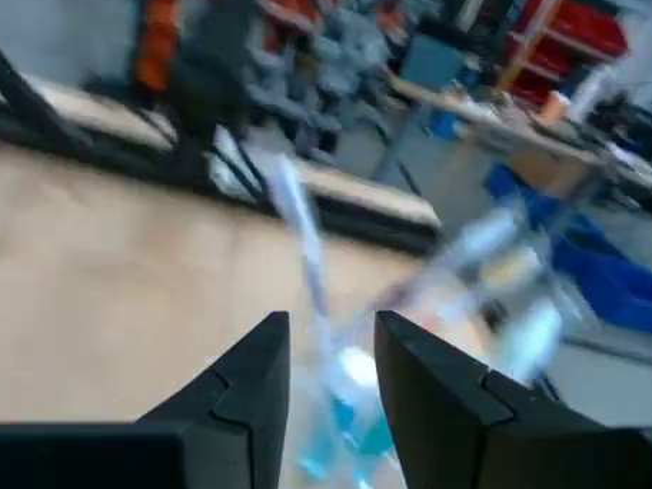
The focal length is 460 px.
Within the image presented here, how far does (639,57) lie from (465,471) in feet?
17.939

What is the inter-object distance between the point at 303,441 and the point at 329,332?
117 mm

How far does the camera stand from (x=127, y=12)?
7.380 feet

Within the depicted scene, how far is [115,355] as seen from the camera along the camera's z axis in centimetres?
30.6

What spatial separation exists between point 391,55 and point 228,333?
191.9 centimetres

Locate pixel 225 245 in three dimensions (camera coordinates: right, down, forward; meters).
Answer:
(-0.103, 0.001, 0.458)

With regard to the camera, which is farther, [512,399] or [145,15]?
[145,15]

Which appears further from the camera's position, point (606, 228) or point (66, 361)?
point (606, 228)

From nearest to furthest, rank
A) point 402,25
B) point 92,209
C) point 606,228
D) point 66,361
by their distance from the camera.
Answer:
point 66,361, point 92,209, point 402,25, point 606,228

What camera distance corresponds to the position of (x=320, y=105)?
6.939 feet

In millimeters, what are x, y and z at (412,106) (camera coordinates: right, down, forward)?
(435, -707, 2415)

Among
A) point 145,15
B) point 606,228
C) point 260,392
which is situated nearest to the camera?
point 260,392

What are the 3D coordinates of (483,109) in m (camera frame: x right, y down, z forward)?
(0.692, -0.599, 2.110)

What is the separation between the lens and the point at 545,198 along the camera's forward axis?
3042 millimetres

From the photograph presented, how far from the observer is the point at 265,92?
2.006 meters

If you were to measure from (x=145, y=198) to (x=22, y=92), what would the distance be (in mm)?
150

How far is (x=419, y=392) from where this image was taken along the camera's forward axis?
0.079 m

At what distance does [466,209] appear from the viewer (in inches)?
126.42

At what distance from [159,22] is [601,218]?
3.253 m

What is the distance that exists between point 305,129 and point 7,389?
197.4 centimetres

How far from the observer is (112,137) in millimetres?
494

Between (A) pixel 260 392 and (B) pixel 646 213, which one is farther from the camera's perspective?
(B) pixel 646 213

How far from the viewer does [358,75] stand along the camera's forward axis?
2.026 meters
